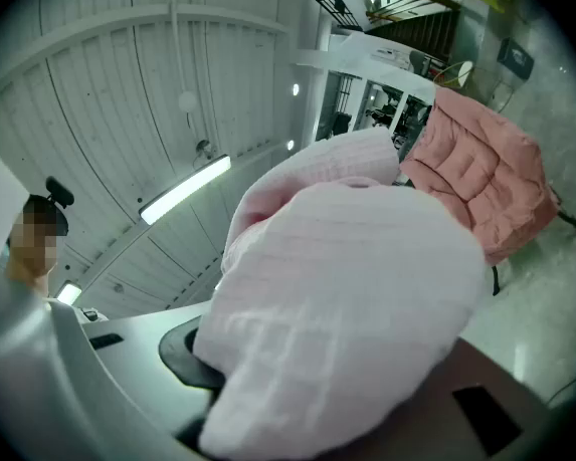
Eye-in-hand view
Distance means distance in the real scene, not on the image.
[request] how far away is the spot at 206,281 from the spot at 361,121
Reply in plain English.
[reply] It comes to 4.12 m.
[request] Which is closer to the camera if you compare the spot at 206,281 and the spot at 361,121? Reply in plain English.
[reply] The spot at 361,121.
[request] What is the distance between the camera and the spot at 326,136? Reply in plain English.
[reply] Its depth is about 2.03 m.
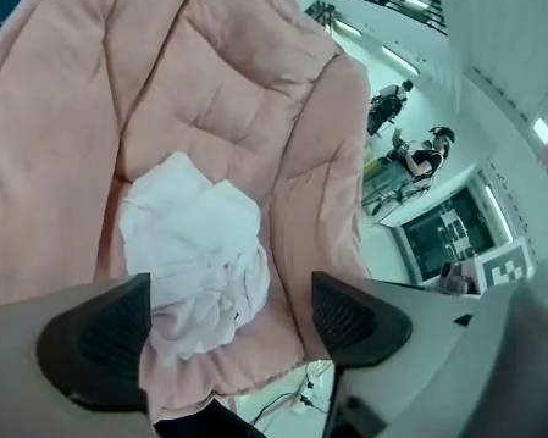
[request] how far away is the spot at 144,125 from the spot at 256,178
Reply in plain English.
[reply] It comes to 0.25 m.
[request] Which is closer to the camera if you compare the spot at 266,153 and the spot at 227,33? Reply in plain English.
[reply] The spot at 227,33.
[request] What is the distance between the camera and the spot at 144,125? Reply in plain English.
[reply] Its depth is about 0.22 m.
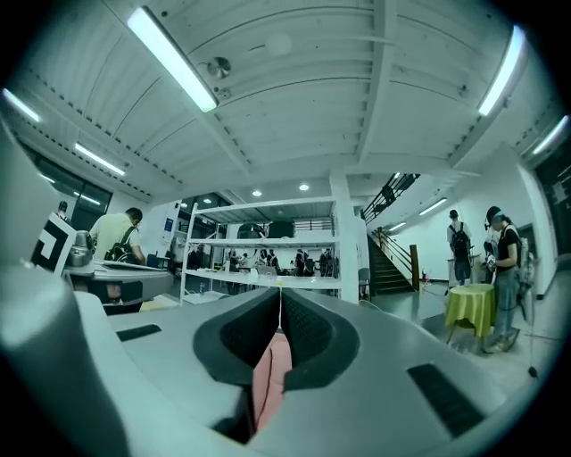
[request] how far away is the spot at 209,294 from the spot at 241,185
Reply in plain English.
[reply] It comes to 1.91 m.
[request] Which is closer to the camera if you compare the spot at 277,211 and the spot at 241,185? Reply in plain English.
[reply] The spot at 277,211.
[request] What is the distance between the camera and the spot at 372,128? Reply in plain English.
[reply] Its depth is about 1.23 m.
